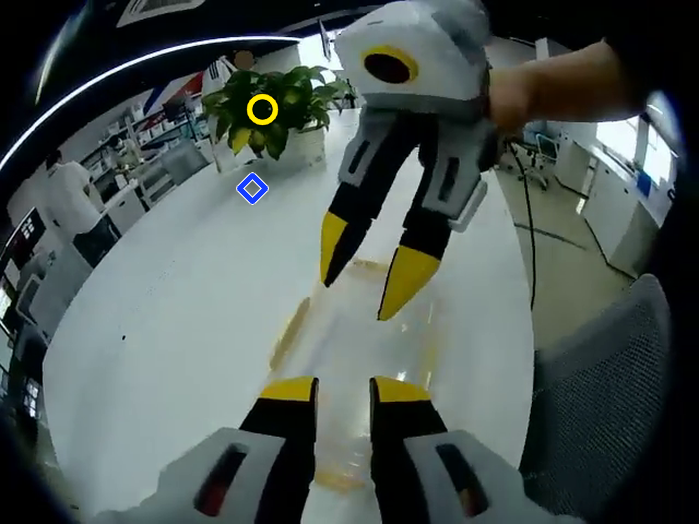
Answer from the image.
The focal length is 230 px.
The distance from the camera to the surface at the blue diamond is 556 millimeters.
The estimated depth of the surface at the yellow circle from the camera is 422 millimeters.
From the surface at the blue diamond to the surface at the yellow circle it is 214 millimeters.
